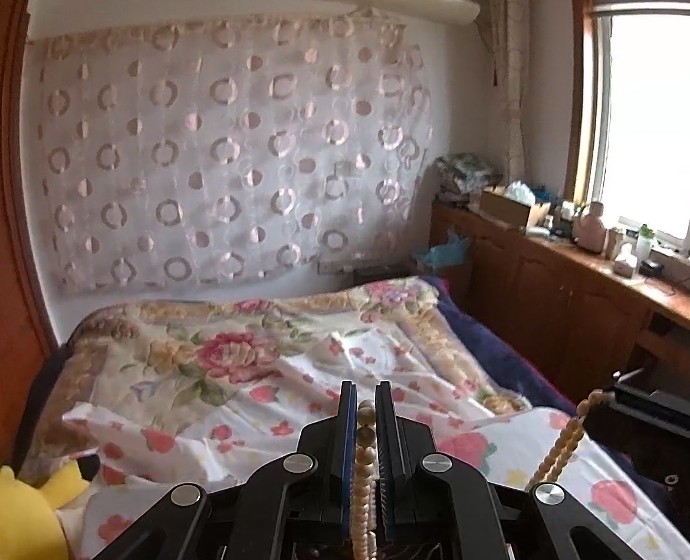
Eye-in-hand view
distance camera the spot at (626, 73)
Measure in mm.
about 1262 millimetres
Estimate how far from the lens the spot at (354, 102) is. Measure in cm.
about 185.2 centimetres
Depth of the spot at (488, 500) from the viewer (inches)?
about 2.3 inches
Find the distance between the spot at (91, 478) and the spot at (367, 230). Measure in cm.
about 190.3 centimetres
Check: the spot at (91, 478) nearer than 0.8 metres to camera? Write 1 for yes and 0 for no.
1
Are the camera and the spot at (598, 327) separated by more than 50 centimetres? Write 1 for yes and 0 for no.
1
